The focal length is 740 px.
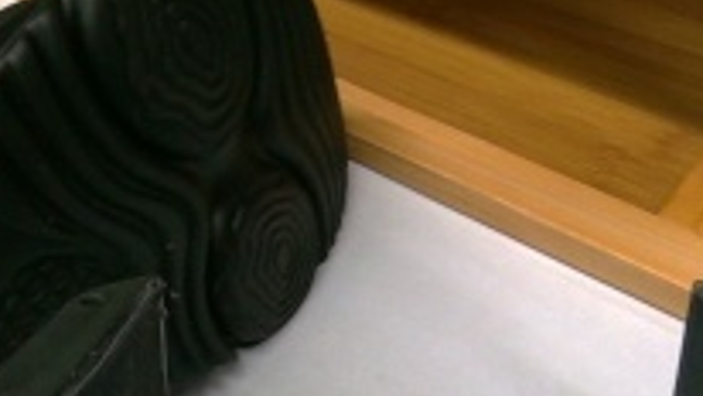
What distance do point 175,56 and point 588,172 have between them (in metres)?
0.123

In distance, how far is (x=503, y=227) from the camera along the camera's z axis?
0.194m

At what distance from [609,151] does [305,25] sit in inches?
3.79

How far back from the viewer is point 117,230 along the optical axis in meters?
0.127

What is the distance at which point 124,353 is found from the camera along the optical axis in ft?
0.259

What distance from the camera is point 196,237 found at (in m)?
0.142

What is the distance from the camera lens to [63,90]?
0.381 feet

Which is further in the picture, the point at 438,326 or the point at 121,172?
the point at 438,326

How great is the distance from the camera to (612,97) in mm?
233

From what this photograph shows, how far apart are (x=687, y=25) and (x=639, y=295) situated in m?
0.127

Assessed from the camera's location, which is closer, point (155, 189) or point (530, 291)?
point (155, 189)

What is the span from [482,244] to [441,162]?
0.026 meters

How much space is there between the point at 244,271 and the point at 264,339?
0.083ft

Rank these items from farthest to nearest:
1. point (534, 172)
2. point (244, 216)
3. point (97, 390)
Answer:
point (534, 172) → point (244, 216) → point (97, 390)

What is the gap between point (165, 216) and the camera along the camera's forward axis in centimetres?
13.5

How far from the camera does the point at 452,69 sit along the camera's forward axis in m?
0.246

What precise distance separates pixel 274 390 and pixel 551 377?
0.202 feet

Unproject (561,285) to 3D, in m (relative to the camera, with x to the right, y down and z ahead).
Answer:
(0.052, 0.022, 0.182)

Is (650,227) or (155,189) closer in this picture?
(155,189)

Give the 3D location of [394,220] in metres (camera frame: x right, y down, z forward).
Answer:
(0.012, 0.006, 0.201)

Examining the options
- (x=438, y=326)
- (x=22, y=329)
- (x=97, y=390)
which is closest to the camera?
(x=97, y=390)

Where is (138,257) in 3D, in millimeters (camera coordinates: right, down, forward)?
(-38, 11, 132)

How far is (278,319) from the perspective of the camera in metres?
0.170
